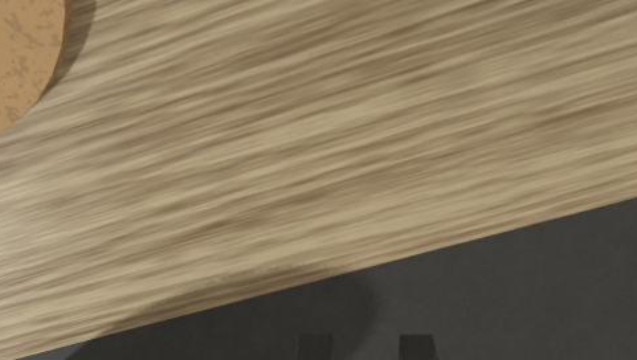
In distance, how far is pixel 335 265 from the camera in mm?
176

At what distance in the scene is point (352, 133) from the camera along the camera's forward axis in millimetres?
153

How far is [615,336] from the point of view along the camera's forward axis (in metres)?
0.184

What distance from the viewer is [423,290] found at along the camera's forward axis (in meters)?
0.179

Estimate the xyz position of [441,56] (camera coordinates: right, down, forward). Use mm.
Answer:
(29, -29, 140)

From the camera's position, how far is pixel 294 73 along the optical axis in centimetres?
14.5

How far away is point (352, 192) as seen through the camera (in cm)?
16.2

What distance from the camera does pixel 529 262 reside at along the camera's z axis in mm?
171

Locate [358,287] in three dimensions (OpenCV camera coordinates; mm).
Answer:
(12, 31, 180)

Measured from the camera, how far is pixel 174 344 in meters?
0.198

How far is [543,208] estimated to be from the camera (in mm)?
160
